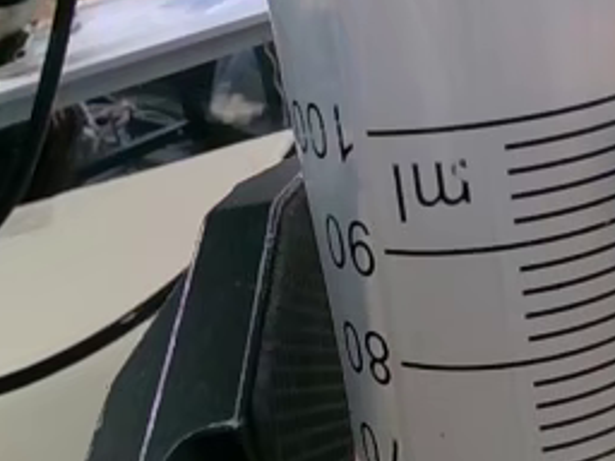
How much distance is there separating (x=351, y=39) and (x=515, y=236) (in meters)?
0.020

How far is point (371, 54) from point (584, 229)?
0.073 ft

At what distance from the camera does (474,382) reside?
8.0cm

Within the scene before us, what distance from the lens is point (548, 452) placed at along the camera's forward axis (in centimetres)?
8.1

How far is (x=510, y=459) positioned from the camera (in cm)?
8.2

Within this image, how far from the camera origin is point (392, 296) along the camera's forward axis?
80mm

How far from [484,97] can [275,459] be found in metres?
0.030

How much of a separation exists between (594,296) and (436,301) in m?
0.013

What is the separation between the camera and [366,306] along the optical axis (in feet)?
0.270

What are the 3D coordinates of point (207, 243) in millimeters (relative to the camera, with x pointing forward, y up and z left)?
(80, -1, 8)

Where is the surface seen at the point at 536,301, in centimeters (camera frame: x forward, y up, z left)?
(7.6, -0.6, -1.9)

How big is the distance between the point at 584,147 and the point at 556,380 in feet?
0.065

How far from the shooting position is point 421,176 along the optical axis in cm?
7.5

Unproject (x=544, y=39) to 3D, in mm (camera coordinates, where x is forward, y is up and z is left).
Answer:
(71, 15, -18)

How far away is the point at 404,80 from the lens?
74 millimetres

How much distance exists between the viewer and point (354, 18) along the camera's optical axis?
0.074 metres

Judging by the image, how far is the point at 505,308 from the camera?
3.02 inches
